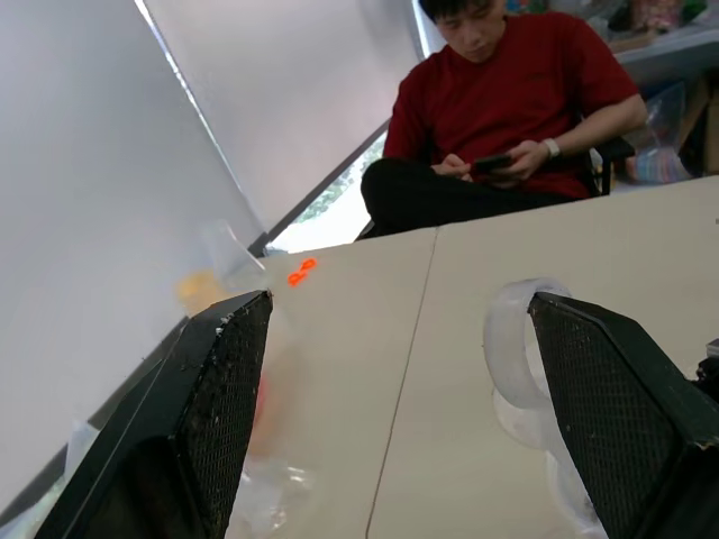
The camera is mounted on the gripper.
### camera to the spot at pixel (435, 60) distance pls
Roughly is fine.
115 cm

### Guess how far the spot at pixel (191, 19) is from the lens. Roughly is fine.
95 cm

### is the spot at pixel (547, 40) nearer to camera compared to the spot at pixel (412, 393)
no

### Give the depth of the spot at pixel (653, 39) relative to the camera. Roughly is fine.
130 cm

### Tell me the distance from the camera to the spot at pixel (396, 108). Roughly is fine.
122 cm

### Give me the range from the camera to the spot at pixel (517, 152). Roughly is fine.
94 cm

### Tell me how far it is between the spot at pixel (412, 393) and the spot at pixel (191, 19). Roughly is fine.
94 cm

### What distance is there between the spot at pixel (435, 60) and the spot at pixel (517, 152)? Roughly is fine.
39 cm

